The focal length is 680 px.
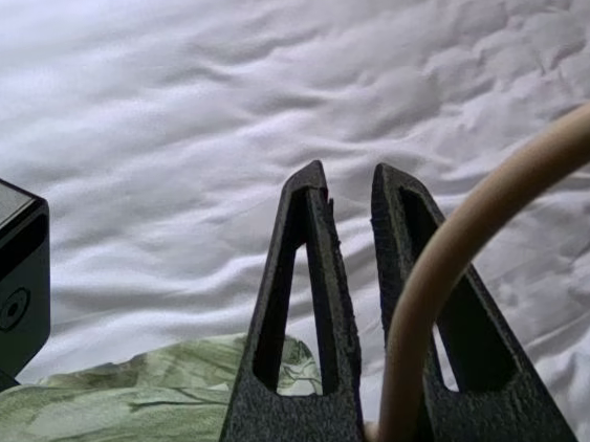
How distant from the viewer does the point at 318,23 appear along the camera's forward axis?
2.255 ft

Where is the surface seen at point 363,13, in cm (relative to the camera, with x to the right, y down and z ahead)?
(7.1, -21.7, 70.0)

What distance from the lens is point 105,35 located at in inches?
25.38

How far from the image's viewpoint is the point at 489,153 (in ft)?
2.116

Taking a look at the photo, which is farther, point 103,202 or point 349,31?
point 349,31

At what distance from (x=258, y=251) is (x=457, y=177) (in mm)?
201

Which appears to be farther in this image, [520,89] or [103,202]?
[520,89]

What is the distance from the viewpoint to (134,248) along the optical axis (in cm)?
55.7

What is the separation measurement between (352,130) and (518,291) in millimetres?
209

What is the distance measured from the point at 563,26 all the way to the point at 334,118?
0.964 ft

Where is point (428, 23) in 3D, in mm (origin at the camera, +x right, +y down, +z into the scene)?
(140, -208, 706)

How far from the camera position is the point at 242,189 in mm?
595

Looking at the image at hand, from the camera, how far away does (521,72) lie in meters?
0.693

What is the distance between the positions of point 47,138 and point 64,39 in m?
0.111

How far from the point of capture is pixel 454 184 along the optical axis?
2.044ft

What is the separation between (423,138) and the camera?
641 millimetres
